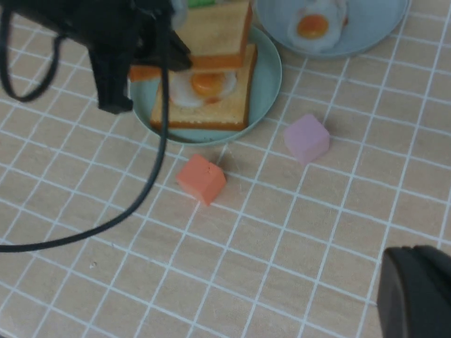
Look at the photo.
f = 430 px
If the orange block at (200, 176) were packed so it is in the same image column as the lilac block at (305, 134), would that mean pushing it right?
yes

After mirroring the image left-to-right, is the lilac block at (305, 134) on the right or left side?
left

